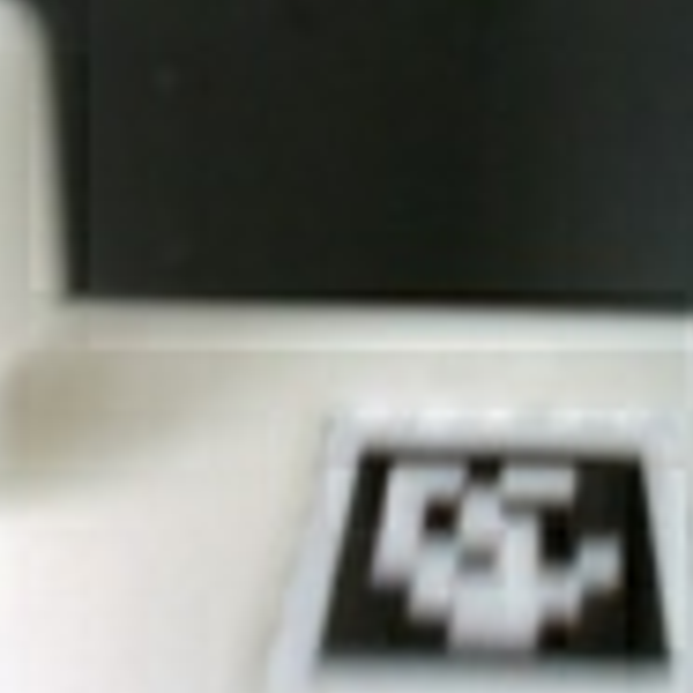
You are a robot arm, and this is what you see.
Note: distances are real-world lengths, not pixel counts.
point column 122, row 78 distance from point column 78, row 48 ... 6 mm
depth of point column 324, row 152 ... 152 mm
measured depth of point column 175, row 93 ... 154 mm
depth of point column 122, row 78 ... 154 mm
